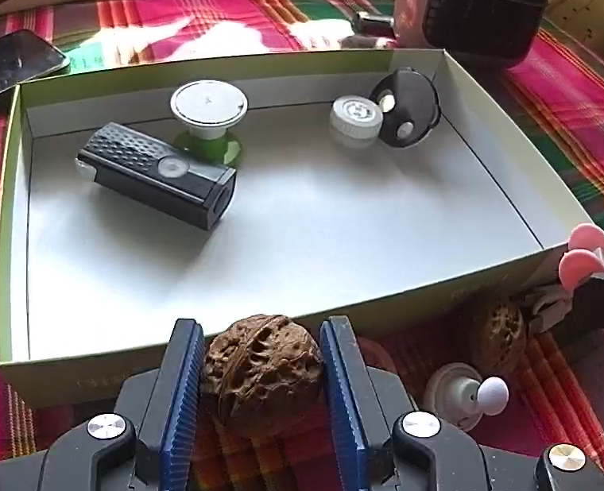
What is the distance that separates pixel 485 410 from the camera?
0.144 metres

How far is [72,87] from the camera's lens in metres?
0.206

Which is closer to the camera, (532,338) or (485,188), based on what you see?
(532,338)

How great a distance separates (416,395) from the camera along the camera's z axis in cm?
17.2

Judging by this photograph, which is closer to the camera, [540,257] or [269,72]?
[540,257]

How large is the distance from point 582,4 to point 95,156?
775 millimetres

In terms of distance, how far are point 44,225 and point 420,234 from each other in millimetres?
166

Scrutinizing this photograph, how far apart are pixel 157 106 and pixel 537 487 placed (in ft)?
0.743

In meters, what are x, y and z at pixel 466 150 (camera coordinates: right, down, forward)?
(0.095, -0.053, 0.267)

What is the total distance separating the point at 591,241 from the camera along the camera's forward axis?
0.156 meters

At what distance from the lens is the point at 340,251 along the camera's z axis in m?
0.208

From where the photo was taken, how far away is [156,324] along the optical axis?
0.172 meters

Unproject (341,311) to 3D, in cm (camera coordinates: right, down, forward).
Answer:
(1.2, 2.1, 15.1)

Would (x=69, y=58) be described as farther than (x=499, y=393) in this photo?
Yes

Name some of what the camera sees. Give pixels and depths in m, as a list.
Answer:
- brown walnut (261,372): 0.104 m
- white earpiece (462,394): 0.154 m
- shallow open box (5,241): 0.149 m

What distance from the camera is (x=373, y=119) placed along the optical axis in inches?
9.42

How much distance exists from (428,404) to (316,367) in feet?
0.225

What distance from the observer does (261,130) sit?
24.7 cm
